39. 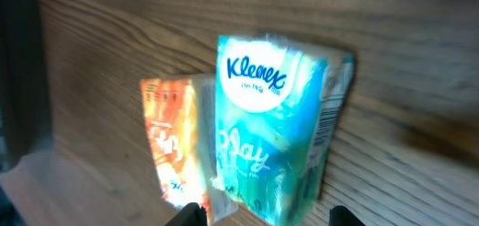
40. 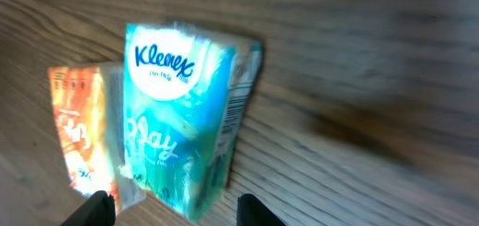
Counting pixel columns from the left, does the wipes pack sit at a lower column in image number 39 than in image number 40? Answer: no
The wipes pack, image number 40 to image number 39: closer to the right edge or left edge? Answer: right edge
